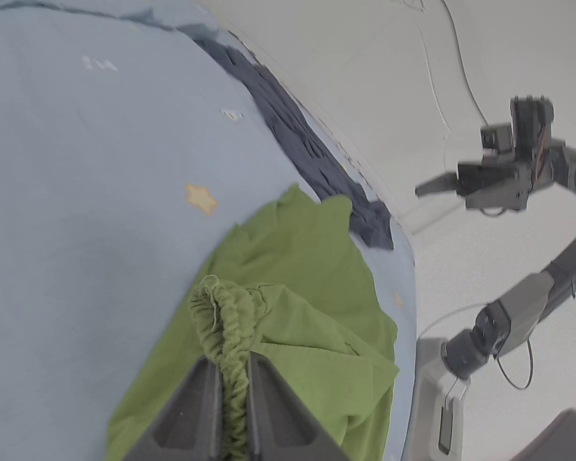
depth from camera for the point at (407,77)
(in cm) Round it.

Looks like 71 centimeters.

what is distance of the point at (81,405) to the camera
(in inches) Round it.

Somewhere near 3 inches.

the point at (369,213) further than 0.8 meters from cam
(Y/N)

N

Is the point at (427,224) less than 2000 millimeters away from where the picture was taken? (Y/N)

Y

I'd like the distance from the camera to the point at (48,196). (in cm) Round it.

Estimated at 12 centimeters.

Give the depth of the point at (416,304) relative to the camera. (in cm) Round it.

Approximately 61 centimeters.

